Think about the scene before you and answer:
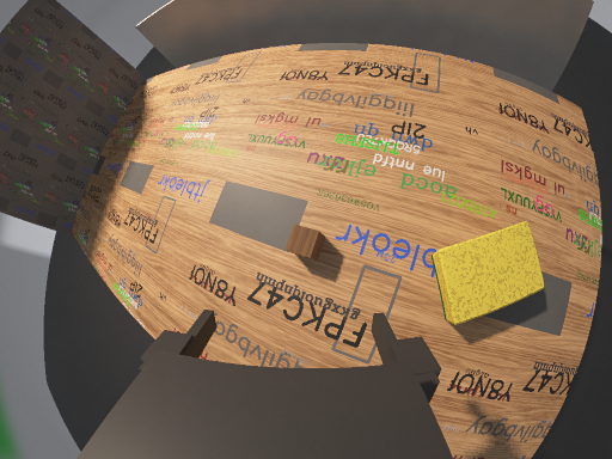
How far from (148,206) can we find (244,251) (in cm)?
25.0

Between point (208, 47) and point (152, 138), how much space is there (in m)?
0.417

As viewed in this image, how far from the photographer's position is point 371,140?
276mm

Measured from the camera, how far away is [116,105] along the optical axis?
22.07 inches

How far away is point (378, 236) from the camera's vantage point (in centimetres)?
24.6

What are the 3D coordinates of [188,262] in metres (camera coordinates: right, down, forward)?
(-0.172, 0.048, 0.318)

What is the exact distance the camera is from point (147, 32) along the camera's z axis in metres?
0.511

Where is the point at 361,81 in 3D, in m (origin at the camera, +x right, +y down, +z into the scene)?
(0.083, -0.222, 0.305)

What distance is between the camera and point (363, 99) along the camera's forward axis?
0.295 meters

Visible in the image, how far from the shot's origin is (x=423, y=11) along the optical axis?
295 millimetres

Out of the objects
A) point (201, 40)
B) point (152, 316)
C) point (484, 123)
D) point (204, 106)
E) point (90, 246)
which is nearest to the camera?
point (484, 123)

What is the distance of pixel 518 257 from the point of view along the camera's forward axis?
16.2 centimetres

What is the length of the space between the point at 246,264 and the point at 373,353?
18.0 cm

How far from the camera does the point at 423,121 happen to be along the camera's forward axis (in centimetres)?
26.0

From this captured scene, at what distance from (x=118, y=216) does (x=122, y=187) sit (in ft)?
0.259

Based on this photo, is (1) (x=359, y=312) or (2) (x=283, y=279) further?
(2) (x=283, y=279)
